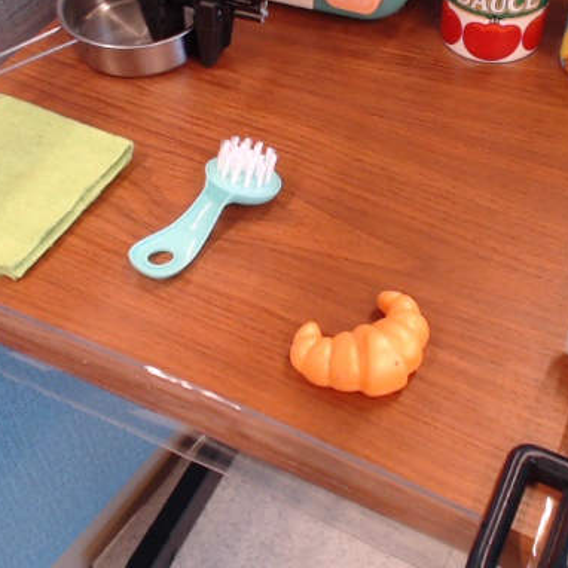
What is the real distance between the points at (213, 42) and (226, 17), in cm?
1.7
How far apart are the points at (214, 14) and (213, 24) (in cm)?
0.8
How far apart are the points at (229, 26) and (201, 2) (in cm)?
3.4
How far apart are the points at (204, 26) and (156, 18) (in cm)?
3.4
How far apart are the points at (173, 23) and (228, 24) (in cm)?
3.7
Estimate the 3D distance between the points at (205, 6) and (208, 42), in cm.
2.5
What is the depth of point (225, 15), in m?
0.54
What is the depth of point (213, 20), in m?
0.53
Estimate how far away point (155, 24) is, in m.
0.55
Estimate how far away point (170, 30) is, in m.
0.57
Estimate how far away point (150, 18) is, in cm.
54.7
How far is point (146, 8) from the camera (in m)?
0.54
